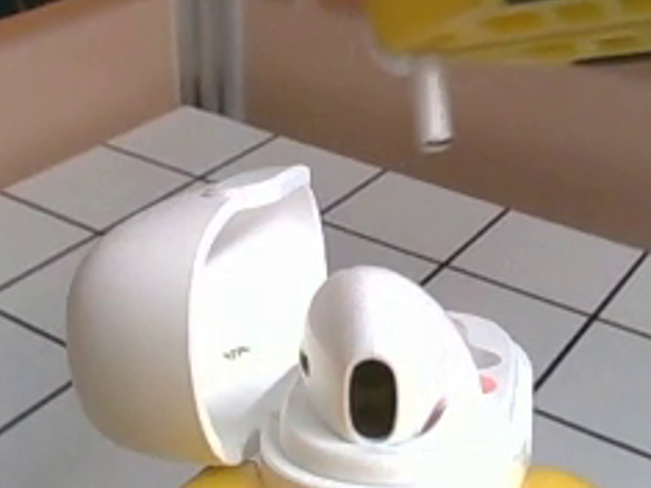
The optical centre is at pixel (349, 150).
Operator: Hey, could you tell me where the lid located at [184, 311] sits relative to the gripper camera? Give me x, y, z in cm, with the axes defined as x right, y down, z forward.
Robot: (-1.2, 1.2, 8.0)
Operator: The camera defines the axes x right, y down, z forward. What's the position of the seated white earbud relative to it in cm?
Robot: (0.3, 1.6, 8.1)
